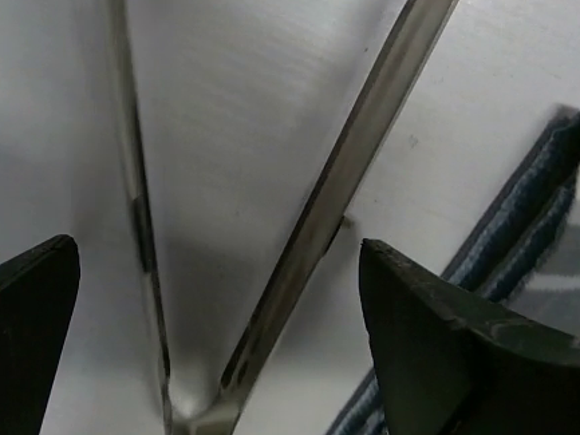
Operator: Which is nearer to the camera, would you say: the spot at (8, 382) or the spot at (97, 250)? Answer in a sentence.
Robot: Between the spot at (97, 250) and the spot at (8, 382), the nearer to the camera turns out to be the spot at (8, 382).
Operator: What depth does the camera see the spot at (373, 238) at? Roughly is fine. Answer in a sentence.
Robot: From where the picture was taken, the spot at (373, 238) is about 15 cm away.
Operator: depth from camera for the spot at (93, 30)
Roughly is fine. Answer in a sentence.
Robot: The spot at (93, 30) is at a depth of 12 cm.
Operator: Need depth of the spot at (113, 93) from the camera. Roughly is fine. Answer in a sentence.
Robot: The distance between the lens and the spot at (113, 93) is 13 cm.
Operator: How far is the spot at (97, 250) away from the spot at (279, 126)? Roughly is fine. Answer in a sentence.
Robot: The actual distance between the spot at (97, 250) and the spot at (279, 126) is close to 6 cm.
Operator: What's the straight distance from the spot at (113, 93) over to the spot at (8, 382)? Roughly is fine. Answer in a sentence.
Robot: The vector from the spot at (113, 93) to the spot at (8, 382) has a length of 7 cm.
Operator: How far do you reckon the spot at (221, 382) is from the spot at (93, 30)? Roughly is fine. Answer in a sentence.
Robot: Taking depth into account, the spot at (221, 382) and the spot at (93, 30) are 12 cm apart.
Operator: Which would the camera see as farther away: the spot at (221, 382) or the spot at (279, 126)? Answer in a sentence.
Robot: In this photo, of the spot at (221, 382) and the spot at (279, 126), the more distant one is the spot at (221, 382).
